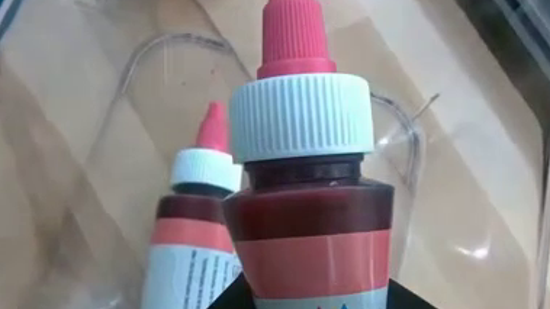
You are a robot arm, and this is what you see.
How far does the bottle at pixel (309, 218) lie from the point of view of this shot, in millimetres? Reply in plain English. The bottle at pixel (309, 218) sits 76 mm from the camera.
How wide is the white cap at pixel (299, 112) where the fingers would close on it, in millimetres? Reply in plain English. Side to side, the width of the white cap at pixel (299, 112) is about 13 mm.
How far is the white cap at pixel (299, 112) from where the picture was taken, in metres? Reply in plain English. The white cap at pixel (299, 112) appears at a camera distance of 0.078 m.
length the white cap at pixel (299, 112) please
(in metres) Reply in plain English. Lengthwise, the white cap at pixel (299, 112) comes in at around 0.025 m.
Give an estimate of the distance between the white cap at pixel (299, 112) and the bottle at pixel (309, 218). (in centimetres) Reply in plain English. Taking depth into account, the white cap at pixel (299, 112) and the bottle at pixel (309, 218) are 1.8 cm apart.
